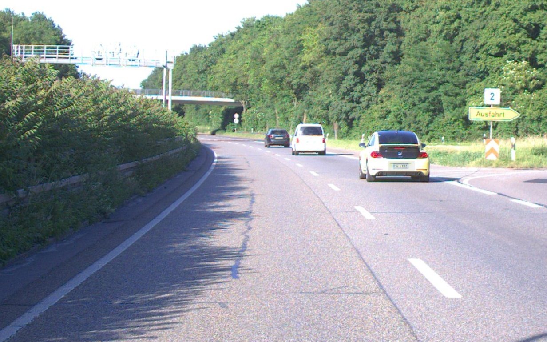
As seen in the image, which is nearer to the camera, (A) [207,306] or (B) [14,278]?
(A) [207,306]

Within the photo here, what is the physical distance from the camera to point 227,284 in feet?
49.9

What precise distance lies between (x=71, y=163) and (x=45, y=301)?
8171 mm

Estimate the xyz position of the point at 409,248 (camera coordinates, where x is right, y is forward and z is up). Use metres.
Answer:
(1.78, 19.96, -1.01)

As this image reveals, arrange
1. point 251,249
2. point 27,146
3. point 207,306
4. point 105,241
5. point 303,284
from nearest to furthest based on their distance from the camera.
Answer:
point 207,306, point 303,284, point 27,146, point 251,249, point 105,241

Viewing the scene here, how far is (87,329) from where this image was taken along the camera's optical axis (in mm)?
11773

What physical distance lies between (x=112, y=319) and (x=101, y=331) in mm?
764

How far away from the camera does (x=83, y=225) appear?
21409mm

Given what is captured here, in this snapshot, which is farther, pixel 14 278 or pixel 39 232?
pixel 39 232

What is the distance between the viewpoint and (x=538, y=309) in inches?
515

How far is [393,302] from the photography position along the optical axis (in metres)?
13.7

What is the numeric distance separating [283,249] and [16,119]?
12.8 feet

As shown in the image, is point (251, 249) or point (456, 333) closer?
point (456, 333)

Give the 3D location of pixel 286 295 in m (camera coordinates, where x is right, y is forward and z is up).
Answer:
(0.12, 14.24, -1.16)

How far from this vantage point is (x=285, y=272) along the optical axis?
1660cm

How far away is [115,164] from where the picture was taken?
26278 mm

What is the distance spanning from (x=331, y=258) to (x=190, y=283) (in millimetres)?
3610

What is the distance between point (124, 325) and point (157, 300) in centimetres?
172

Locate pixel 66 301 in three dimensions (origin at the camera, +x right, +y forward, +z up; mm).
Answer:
(-1840, 13668, -1154)

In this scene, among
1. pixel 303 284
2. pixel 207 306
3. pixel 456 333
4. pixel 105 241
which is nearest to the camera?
pixel 456 333

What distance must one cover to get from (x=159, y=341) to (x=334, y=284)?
14.1 ft

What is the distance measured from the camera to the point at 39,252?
18029 mm

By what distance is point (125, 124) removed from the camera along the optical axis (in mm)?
29043
